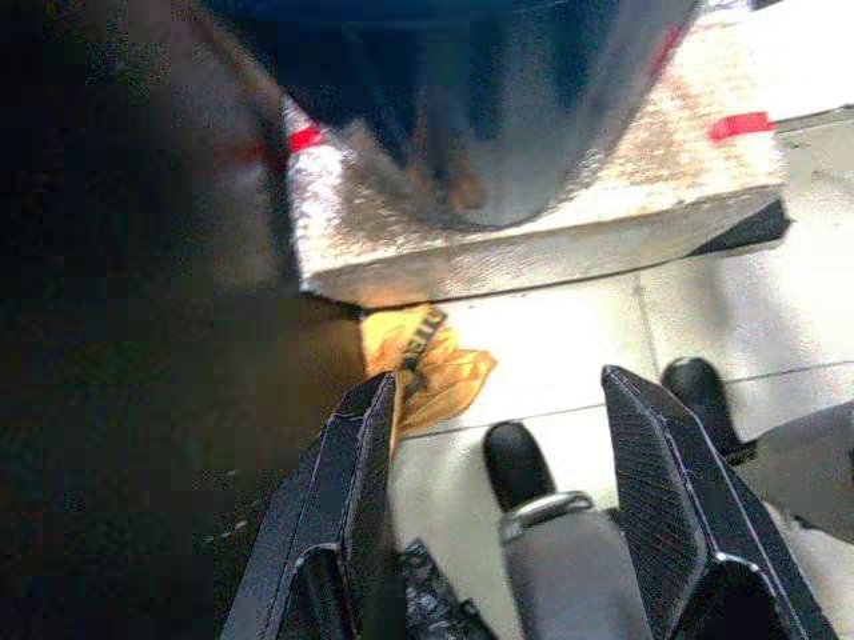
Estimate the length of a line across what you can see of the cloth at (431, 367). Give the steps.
Physical size ≈ 13.9 cm
Endpoints: (405, 309), (453, 416)
Apparent size = √((453 − 405)² + (416 − 309)²) = 117 px
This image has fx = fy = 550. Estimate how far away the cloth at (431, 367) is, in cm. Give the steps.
Depth = focal length × physical size / apparent size = 550 × 13.9 / 117 = 65.3 cm
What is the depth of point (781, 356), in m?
0.630
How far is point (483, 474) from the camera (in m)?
0.649
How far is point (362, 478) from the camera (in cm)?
8.1
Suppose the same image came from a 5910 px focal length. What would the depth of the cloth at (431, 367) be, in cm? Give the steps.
Depth = focal length × physical size / apparent size = 5910 × 13.9 / 117 = 702.1 cm
